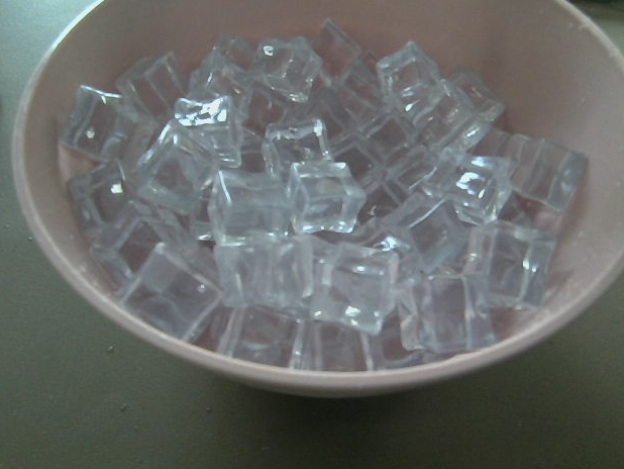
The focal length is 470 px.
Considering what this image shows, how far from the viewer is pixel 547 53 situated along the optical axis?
196mm

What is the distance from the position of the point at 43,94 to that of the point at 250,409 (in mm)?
140

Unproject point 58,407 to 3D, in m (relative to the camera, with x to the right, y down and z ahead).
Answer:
(-0.106, 0.072, 0.194)

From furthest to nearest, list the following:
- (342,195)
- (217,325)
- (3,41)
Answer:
(3,41) → (342,195) → (217,325)

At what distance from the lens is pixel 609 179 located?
158mm

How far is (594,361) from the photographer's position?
0.203 metres

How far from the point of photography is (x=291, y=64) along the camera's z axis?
0.210 m

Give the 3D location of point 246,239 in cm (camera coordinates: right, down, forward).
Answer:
(-2.2, 0.2, 15.9)

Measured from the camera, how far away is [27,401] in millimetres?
195

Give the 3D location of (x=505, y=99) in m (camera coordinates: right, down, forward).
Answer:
(0.088, -0.061, 0.213)

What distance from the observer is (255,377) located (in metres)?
0.103

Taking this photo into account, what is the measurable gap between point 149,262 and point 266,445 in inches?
3.74

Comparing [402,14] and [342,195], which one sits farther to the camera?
[402,14]

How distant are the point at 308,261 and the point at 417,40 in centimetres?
13.4

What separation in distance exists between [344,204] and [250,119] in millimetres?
59

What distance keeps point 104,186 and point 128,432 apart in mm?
100

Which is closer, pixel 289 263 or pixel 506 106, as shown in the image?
pixel 289 263

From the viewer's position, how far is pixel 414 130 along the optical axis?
0.203 metres

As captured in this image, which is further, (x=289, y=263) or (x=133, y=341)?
(x=133, y=341)

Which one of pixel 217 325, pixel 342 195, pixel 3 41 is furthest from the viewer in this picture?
pixel 3 41

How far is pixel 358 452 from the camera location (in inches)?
7.23

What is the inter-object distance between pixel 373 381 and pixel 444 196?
0.312ft

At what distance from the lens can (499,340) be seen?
0.139 meters
